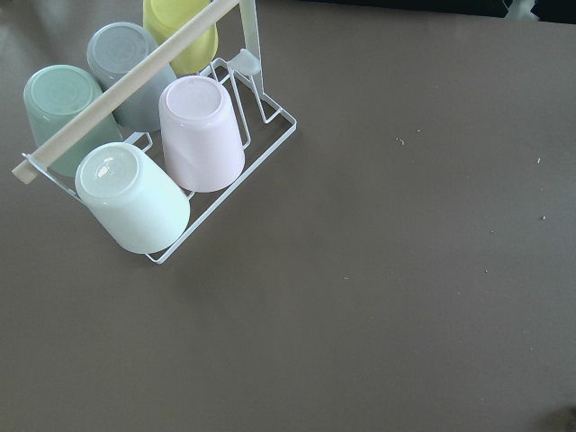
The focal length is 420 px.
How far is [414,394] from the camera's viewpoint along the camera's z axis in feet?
1.40

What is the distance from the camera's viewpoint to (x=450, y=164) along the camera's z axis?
0.49 metres

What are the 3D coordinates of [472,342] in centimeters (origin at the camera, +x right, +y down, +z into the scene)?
(19.4, 13.1, 44.1)

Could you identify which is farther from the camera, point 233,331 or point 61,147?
point 233,331

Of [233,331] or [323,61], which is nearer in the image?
[233,331]

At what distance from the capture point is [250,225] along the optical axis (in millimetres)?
468

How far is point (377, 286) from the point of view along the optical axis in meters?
0.45

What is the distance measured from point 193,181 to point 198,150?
1.57 inches

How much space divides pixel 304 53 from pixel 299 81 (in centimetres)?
4.1

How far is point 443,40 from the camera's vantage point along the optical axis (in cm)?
54.1

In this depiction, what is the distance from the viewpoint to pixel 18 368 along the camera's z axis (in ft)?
1.38

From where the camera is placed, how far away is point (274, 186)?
481 mm

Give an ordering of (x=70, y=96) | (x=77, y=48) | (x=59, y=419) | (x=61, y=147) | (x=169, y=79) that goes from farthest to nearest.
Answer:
(x=77, y=48), (x=59, y=419), (x=169, y=79), (x=70, y=96), (x=61, y=147)

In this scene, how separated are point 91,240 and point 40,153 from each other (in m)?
0.18

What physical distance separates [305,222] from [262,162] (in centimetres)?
8.8

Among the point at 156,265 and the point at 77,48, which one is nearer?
the point at 156,265

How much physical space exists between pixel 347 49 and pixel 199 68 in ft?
0.67

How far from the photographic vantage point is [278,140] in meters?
0.49

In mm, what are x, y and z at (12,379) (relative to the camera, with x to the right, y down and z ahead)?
(-277, 162, 418)

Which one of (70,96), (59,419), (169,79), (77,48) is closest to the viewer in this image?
(70,96)

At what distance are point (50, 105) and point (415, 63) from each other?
0.42 metres

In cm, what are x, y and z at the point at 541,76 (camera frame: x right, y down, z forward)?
(32.2, -18.1, 53.1)

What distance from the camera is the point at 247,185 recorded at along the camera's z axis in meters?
0.48
